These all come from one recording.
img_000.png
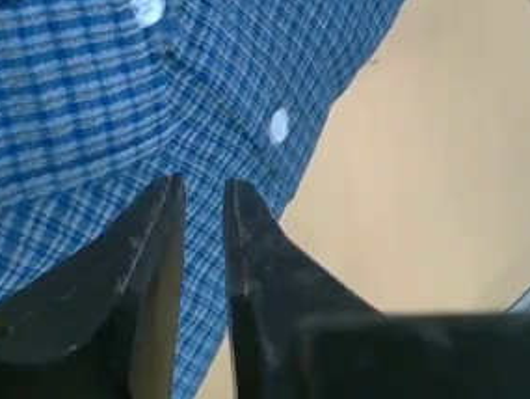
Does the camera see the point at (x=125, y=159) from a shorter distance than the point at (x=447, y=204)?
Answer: yep
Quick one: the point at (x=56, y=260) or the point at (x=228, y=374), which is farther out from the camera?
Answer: point at (x=228, y=374)
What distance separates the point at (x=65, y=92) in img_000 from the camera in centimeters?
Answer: 19.8
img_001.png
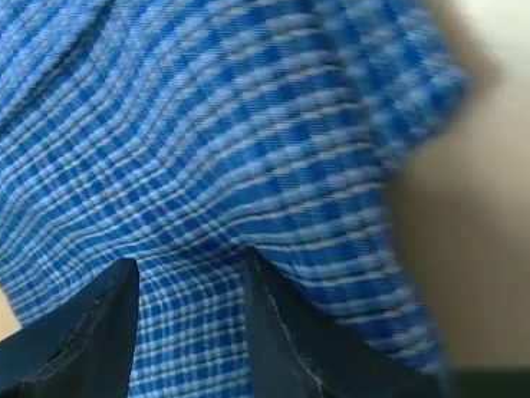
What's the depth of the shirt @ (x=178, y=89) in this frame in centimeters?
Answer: 12.0
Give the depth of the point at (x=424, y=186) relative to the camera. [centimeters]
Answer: 12.1
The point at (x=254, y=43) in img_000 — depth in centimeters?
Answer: 25.0
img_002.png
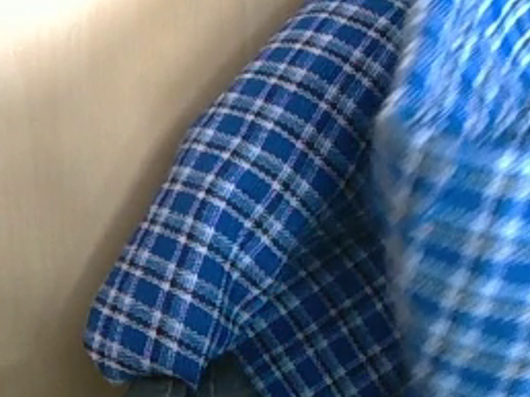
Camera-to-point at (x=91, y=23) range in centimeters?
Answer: 12.5
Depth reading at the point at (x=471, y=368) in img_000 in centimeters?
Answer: 3.4
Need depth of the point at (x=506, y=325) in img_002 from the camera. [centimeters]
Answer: 11.9
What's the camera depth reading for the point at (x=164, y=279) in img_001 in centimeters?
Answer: 15.5
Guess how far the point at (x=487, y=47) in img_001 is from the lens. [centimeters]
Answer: 10.5
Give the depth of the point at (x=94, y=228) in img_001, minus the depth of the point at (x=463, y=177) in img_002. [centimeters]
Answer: 4.8
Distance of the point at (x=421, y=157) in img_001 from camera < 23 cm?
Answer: yep
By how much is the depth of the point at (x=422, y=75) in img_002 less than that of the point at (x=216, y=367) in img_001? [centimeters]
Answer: 2.7
